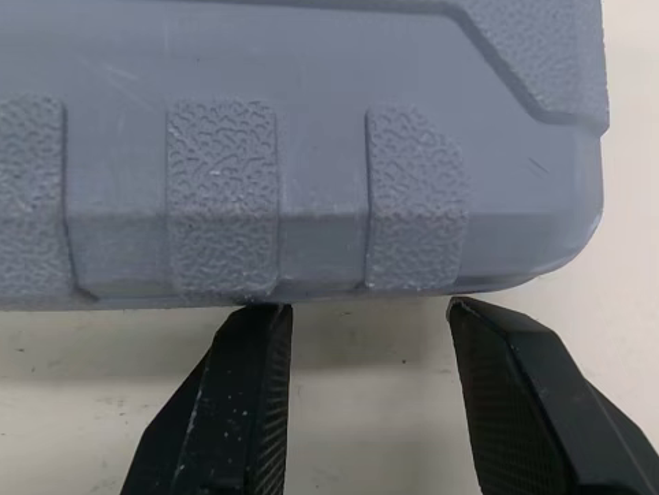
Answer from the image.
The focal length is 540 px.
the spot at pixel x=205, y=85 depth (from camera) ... 6.7 centimetres
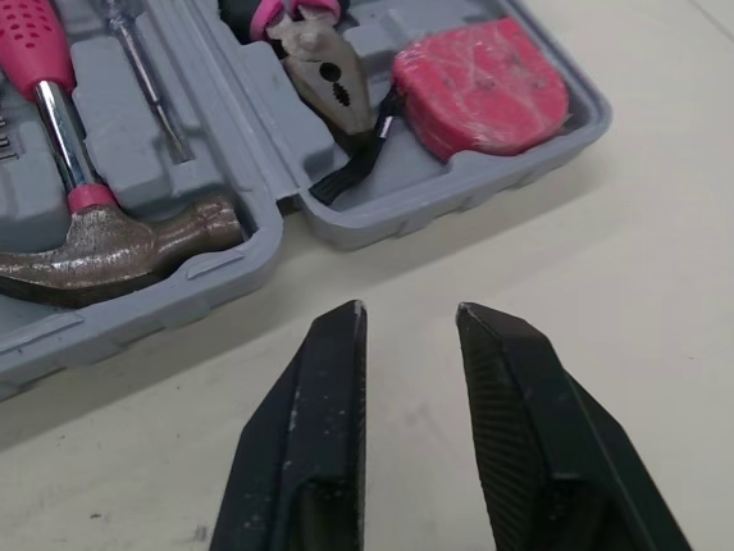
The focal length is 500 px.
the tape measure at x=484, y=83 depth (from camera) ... 17.4 centimetres
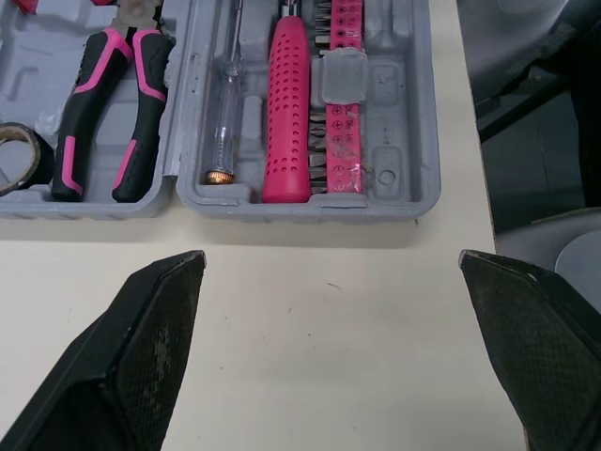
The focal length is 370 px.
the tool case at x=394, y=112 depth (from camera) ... 19.1 centimetres
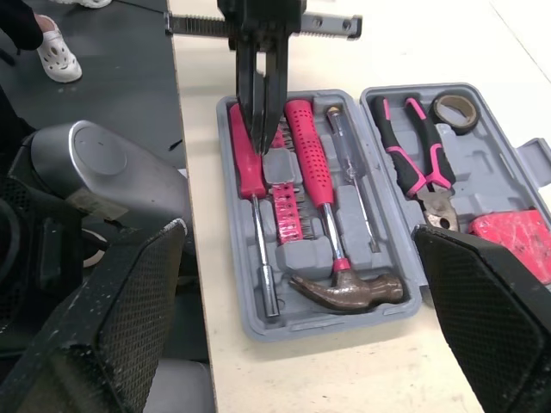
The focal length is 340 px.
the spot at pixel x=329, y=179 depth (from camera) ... 26.1 centimetres
